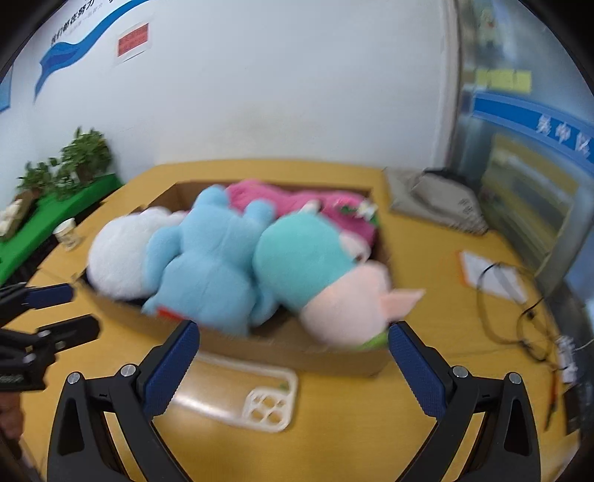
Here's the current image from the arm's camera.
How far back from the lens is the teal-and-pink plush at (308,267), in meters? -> Estimated at 0.22 m.
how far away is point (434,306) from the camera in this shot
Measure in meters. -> Roughly 0.31 m from the viewpoint.
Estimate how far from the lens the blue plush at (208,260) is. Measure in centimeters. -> 24 cm from the camera.
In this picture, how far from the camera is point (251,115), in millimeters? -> Approximately 765 mm.
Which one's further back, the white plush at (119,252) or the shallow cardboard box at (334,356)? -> The white plush, by depth.
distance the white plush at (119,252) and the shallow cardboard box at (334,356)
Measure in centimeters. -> Close to 29 cm.
